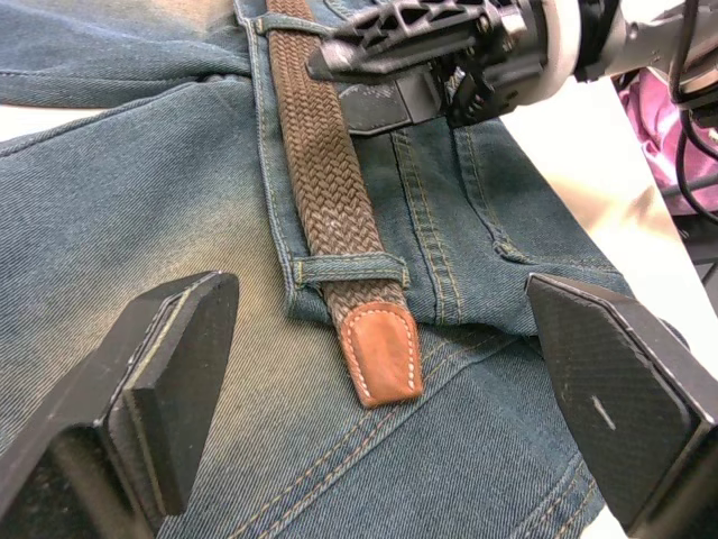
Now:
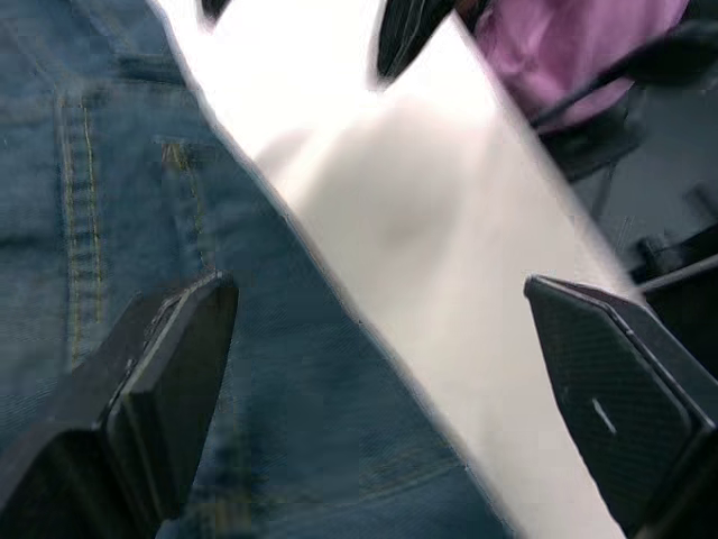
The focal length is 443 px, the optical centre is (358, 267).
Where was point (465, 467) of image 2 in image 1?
hidden
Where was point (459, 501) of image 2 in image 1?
hidden
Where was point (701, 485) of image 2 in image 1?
on the gripper
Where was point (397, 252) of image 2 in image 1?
hidden
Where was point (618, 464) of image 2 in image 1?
on the gripper
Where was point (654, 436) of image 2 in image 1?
on the gripper
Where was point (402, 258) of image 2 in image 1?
hidden
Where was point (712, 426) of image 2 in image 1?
on the gripper
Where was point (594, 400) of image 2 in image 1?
on the gripper
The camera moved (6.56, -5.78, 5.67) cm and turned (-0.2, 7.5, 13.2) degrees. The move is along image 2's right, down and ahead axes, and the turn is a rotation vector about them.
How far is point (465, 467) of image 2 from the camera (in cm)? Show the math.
Match in image 1: hidden, so can't triangulate
Depth by eye ≈ 18.1 cm
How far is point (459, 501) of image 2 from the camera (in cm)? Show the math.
Match in image 1: hidden, so can't triangulate
Depth by eye ≈ 17.0 cm
